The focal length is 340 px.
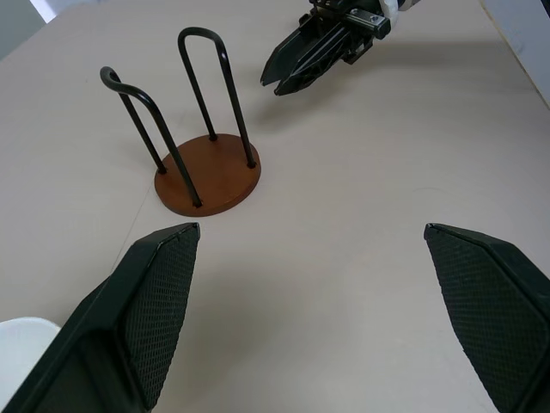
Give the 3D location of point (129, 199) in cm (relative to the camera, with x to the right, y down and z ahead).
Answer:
(-14.3, -0.9, 33.1)

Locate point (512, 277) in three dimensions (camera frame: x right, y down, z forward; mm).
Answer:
(48, 14, 67)

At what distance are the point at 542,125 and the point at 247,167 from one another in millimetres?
282

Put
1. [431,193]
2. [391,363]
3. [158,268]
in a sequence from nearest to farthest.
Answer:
[158,268] → [391,363] → [431,193]

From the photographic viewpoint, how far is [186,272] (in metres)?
0.094

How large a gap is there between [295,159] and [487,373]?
269 mm

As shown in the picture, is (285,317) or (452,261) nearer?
(452,261)

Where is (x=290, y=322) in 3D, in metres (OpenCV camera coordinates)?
(0.011, 0.079, 0.235)

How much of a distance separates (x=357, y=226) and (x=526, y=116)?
0.210 meters

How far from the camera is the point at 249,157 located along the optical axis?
0.319m

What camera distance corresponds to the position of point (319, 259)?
26.3 cm

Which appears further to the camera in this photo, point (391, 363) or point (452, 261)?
point (391, 363)

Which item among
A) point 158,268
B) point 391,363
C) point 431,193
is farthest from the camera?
point 431,193

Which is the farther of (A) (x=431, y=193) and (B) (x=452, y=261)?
(A) (x=431, y=193)

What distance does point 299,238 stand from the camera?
27.7 centimetres

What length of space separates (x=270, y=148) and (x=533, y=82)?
11.51 inches

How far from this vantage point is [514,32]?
16.45 inches

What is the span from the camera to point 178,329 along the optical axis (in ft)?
0.279

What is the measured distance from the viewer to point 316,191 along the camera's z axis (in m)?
0.303

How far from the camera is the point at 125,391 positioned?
64 millimetres

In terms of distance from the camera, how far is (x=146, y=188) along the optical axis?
337mm

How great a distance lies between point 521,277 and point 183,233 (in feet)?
0.254

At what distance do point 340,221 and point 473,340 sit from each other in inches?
8.01
